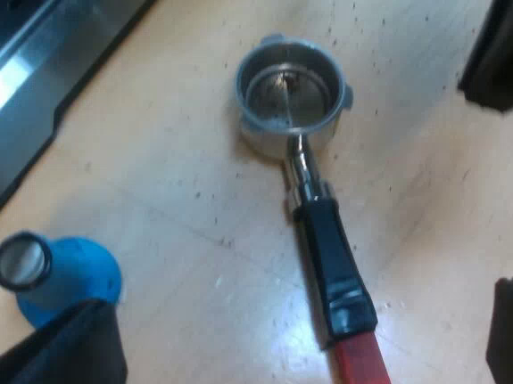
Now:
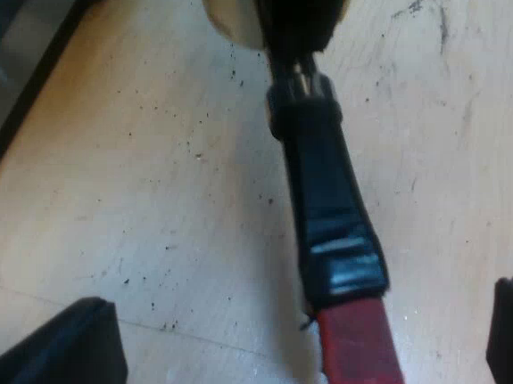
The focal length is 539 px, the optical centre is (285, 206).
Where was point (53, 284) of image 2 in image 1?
[135, 181]
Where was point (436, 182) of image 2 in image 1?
[487, 178]
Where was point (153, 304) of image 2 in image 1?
[216, 219]
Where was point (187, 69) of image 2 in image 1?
[289, 19]
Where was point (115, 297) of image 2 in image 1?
[187, 205]
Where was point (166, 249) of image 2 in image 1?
[236, 176]
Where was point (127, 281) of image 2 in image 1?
[198, 193]
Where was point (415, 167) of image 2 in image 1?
[471, 161]
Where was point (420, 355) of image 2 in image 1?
[433, 321]
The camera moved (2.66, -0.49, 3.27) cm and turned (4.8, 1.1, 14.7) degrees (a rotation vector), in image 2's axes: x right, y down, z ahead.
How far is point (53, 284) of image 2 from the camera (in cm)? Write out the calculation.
Same point in image 1: (135, 181)
Lens distortion: small
With the camera's turn undone = (135, 181) rotated by (-4.8, -1.1, -14.7) degrees = (128, 266)
Disparity in x = 128 - 53 = 75 px
Pixels from centre = 128 - 285 = -157 px
Depth = (focal length × move right - pixels from centre × move ahead) / disparity = (539 × 2.66 - (-157) × 3.27) / 75 = (1433.74 - (-513.39)) / 75 = 1947.13 / 75 = 26.0 cm
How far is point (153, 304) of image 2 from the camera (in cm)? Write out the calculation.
Same point in image 1: (216, 219)
Lens distortion: small
With the camera's turn undone = (216, 219) rotated by (-4.8, -1.1, -14.7) degrees = (216, 283)
Disparity in x = 216 - 153 = 63 px
Pixels from centre = 216 - 285 = -69 px
Depth = (focal length × move right - pixels from centre × move ahead) / disparity = (539 × 2.66 - (-69) × 3.27) / 63 = (1433.74 - (-225.63)) / 63 = 1659.37 / 63 = 26.3 cm
